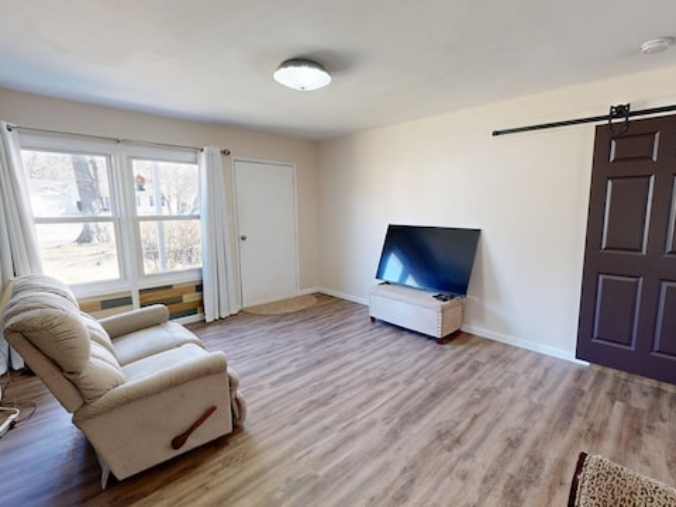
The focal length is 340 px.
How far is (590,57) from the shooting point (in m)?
2.02

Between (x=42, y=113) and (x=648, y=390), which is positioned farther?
(x=42, y=113)

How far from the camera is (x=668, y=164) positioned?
218 centimetres

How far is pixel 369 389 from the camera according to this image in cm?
256

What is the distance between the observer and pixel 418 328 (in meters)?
3.45

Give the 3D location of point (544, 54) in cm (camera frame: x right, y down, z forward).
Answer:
(128, -123, 201)

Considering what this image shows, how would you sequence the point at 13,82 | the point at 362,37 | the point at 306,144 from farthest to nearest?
the point at 306,144 → the point at 13,82 → the point at 362,37

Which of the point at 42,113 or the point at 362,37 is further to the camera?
the point at 42,113

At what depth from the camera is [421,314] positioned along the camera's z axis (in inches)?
134

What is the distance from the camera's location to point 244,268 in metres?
4.56

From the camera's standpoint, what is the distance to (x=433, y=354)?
3.10 metres

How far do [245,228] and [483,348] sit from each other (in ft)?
10.3

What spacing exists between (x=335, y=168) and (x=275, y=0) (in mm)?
3276

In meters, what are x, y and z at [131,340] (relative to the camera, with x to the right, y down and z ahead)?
(-1.42, 0.61, 2.56)

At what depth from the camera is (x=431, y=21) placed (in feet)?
5.58

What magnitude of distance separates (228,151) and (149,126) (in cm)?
81

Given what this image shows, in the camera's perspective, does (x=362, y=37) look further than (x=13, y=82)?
No

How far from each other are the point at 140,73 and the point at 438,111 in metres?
2.54

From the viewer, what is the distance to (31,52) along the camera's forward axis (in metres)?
2.24

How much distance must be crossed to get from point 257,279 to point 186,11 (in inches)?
132

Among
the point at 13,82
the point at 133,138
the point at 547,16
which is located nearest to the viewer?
the point at 547,16

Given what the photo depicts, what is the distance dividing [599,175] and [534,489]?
88.1 inches

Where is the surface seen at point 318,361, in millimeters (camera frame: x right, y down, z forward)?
(-145, 941, 3039)
